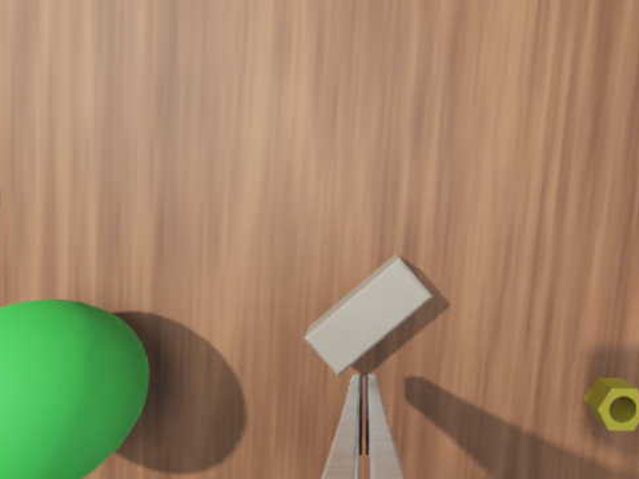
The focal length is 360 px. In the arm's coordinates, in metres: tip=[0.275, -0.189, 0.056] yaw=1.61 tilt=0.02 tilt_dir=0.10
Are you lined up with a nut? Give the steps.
Nut: at (622, 410)
Spot straight below the gripper: (363, 353)
Gap right in the image ≈ 0.117 m
Gap up in the image ≈ -0.027 m
Image right, in the arm's axes = (cos(yaw), sin(yaw)) = (cos(1.61), sin(1.61)) = (-0.039, 0.999)
Image up, in the arm's axes = (-sin(yaw), cos(yaw)) = (-0.999, -0.039)
Move = gap right × image right + gap up × image up = 0.117 × (-0.039, 0.999) + (-0.027) × (-0.999, -0.039) = (0.022, 0.118) m
Goal = tip + move = (0.275, -0.189) + (0.022, 0.118) = (0.297, -0.071) m
Length of the move = √(0.022² + 0.118²) = 0.120 m
Lined up (within 0.02 m)? 0.120 ≥ 0.02, so no
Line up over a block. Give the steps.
Block: at (366, 314)
Spot straight below the gripper: (363, 353)
Gap right in the image ≈ 0.001 m
Gap up in the image ≈ 0.024 m
Image right, in the arm's axes = (cos(yaw), sin(yaw)) = (cos(1.61), sin(1.61)) = (-0.039, 0.999)
Image up, in the arm's axes = (-sin(yaw), cos(yaw)) = (-0.999, -0.039)
Move = gap right × image right + gap up × image up = 0.001 × (-0.039, 0.999) + 0.024 × (-0.999, -0.039) = (-0.024, 0.000) m
Goal = tip + move = (0.275, -0.189) + (-0.024, 0.000) = (0.251, -0.189) m
Length of the move = √((-0.024)² + 0.000²) = 0.024 m
Lined up to begin with (within 0.02 m)? 0.024 ≥ 0.02, so no
